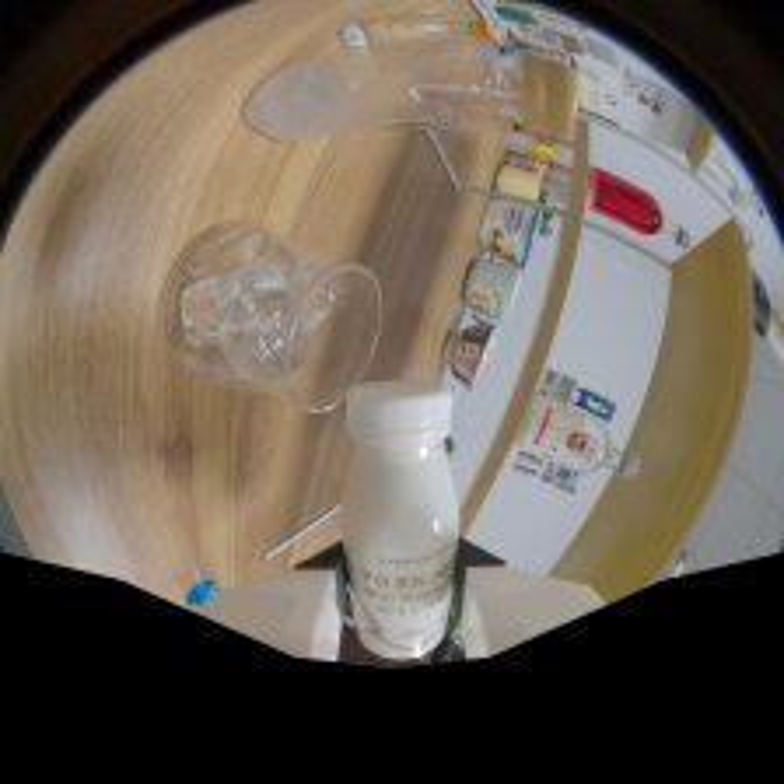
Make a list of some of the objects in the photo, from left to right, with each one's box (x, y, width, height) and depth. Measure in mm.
1. clear glass cup: [161, 220, 221, 193], 100 mm
2. blue plastic object: [186, 581, 31, 28], 178 mm
3. clear bottle: [518, 399, 122, 81], 162 mm

